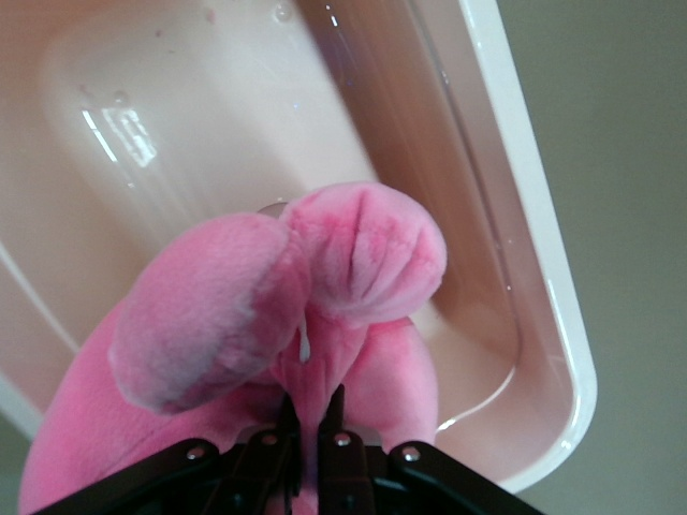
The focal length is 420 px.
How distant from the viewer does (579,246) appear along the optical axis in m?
0.34

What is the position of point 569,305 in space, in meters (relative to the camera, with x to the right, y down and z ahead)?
(0.110, 0.023, 0.204)

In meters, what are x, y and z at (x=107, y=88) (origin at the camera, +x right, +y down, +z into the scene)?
(-0.151, -0.108, 0.261)

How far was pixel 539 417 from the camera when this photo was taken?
0.758 ft

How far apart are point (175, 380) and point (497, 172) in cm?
16.3

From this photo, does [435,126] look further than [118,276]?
No

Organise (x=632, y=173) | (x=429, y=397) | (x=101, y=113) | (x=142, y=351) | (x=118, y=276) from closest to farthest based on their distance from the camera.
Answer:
(x=142, y=351)
(x=429, y=397)
(x=101, y=113)
(x=118, y=276)
(x=632, y=173)

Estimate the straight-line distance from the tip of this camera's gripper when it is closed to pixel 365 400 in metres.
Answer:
0.02

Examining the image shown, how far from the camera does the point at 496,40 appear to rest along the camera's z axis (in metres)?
0.16

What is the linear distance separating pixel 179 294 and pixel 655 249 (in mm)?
386

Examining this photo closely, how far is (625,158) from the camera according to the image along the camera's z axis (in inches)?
12.64

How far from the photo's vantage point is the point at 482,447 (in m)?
0.24

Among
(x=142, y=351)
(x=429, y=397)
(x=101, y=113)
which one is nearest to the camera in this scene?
(x=142, y=351)

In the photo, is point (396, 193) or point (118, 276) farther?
point (118, 276)

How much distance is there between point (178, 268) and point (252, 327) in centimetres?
3.5

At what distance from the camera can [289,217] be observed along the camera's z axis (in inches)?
6.81

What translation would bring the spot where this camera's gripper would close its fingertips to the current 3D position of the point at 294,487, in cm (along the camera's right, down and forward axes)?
(-0.5, 1.2, -3.5)

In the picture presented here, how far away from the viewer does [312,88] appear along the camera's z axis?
0.906ft

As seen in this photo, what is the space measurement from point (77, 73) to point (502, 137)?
25.6 centimetres

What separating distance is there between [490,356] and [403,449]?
19.3 centimetres

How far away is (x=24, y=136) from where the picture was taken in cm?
26.2

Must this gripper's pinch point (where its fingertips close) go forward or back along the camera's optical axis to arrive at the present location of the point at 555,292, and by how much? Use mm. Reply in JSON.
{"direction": "forward", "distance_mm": 37}

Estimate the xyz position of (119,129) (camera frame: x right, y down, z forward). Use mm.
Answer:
(-148, -85, 269)

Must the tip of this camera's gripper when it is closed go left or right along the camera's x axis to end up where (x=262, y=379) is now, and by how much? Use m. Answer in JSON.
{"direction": "left", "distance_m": 0.022}

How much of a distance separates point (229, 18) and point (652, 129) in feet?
1.04

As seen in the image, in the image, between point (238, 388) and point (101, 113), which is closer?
point (238, 388)

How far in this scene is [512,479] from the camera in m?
0.22
